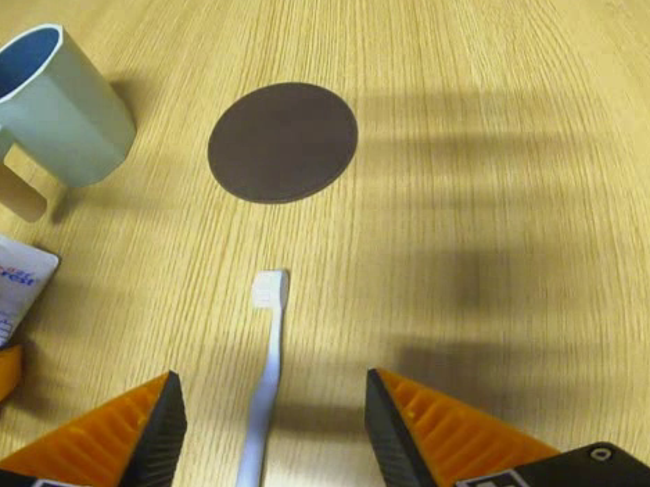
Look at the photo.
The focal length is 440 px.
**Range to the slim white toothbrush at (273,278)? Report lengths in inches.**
Roughly 8.7 in

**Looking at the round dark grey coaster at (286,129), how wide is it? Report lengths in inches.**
Roughly 3.7 in

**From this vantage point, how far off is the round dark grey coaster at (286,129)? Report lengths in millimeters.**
Roughly 273 mm

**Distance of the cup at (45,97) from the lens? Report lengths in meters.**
Roughly 0.231 m

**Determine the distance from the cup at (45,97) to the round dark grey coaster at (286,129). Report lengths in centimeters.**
Roughly 14.8 cm

